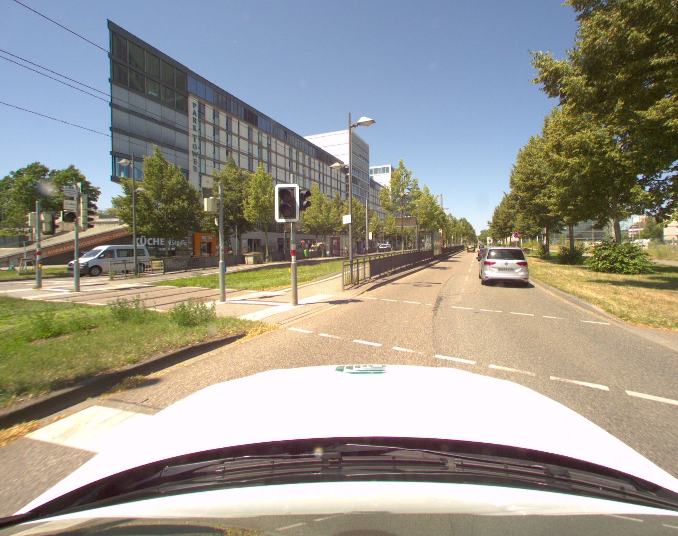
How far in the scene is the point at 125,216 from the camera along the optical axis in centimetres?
3007

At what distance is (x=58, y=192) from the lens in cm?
5979

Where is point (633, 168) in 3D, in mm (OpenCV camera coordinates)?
(11916, -3944, 11794)

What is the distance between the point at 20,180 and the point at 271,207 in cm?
6520

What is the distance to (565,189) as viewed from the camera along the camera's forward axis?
1947cm

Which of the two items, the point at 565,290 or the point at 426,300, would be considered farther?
the point at 565,290

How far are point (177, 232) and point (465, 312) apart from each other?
32901 millimetres

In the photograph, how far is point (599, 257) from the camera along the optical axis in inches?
695

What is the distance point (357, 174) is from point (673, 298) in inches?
421

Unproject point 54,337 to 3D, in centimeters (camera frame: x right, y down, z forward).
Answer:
(-495, 117, 589)

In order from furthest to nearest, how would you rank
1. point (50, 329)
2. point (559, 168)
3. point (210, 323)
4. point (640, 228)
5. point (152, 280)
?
1. point (640, 228)
2. point (559, 168)
3. point (152, 280)
4. point (50, 329)
5. point (210, 323)

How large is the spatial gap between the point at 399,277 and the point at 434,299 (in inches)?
218

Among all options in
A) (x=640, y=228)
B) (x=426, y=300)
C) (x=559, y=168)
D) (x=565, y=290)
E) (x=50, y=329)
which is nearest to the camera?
(x=50, y=329)

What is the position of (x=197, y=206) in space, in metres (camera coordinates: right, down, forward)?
(-14.76, -6.48, 33.60)

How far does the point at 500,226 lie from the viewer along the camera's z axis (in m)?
72.2

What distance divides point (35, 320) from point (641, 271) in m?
24.1

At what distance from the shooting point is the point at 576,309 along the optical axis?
7953mm

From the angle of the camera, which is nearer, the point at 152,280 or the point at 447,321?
the point at 447,321

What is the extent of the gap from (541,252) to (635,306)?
42275 mm

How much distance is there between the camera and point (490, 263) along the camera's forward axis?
1191cm

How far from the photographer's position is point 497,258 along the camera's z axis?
11.7m

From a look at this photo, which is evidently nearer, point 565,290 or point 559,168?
point 565,290

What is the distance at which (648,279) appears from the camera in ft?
42.7
